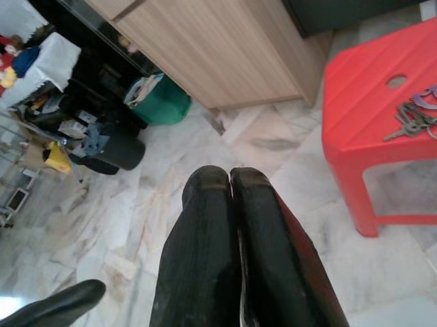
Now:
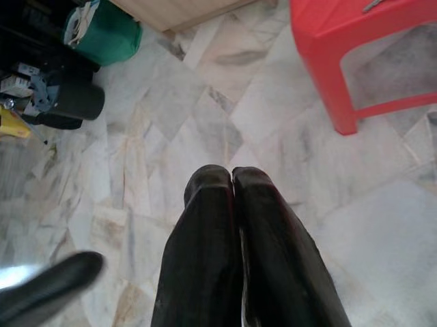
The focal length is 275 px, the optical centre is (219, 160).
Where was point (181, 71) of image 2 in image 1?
[218, 145]
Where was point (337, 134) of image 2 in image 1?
[358, 234]
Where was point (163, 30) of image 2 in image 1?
[210, 108]
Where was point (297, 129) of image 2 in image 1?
[318, 221]
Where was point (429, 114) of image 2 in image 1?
out of view
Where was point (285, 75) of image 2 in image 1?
[314, 167]
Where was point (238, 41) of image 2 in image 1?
[275, 129]
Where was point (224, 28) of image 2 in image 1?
[264, 115]
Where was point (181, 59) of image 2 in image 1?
[220, 134]
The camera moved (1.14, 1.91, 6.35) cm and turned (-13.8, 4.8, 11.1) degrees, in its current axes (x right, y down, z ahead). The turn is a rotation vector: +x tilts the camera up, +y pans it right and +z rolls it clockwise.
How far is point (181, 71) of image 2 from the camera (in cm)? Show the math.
Same point in image 1: (218, 145)
Lens distortion: small
Corrected for the turn = (218, 145) rotated by (13.8, -4.8, -11.1) degrees = (185, 79)
Shift in y = 79 − 71 = 8 px, too small to triangulate
Depth by eye ≈ 128.7 cm
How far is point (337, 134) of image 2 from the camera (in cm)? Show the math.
Same point in image 1: (358, 234)
Lens distortion: small
Corrected for the turn = (358, 234) rotated by (13.8, -4.8, -11.1) degrees = (332, 141)
Shift in y = 141 − 134 = 7 px, too small to triangulate
Depth by eye ≈ 81.3 cm
